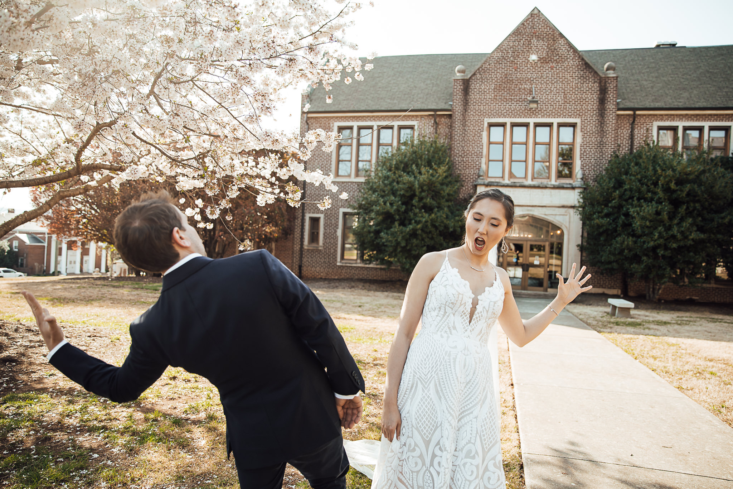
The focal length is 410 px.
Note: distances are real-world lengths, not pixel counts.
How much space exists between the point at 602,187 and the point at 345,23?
541 inches

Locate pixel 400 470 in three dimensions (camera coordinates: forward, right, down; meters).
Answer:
(1.98, 0.16, 1.08)

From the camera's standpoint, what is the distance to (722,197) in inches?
555

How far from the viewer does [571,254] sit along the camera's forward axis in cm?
1692

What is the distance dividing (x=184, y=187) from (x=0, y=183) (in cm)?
191

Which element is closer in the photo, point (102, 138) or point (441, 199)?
point (102, 138)

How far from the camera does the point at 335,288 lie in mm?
18000

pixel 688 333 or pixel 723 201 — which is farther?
pixel 723 201

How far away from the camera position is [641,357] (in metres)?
6.83

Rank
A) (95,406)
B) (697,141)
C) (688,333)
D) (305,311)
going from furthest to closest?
(697,141), (688,333), (95,406), (305,311)

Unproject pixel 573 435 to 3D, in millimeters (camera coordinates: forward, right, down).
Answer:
(3605, 1801, 1665)

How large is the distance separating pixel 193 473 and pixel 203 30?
3.84 m

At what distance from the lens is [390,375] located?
2.02 meters

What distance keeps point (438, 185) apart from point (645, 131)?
29.8 ft

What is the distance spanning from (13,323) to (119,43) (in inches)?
222

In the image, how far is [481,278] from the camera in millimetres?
2174

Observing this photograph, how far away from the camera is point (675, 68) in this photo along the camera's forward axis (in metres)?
18.8

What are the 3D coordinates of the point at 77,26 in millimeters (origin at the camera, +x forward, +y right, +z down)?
(3764, -2628, -1982)

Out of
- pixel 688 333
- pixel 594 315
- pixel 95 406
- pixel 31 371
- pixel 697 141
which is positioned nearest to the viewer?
pixel 95 406

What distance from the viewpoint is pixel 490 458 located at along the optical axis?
1.91 m

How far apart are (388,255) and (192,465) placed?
14.6 metres

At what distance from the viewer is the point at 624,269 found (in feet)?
51.0

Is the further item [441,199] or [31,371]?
[441,199]
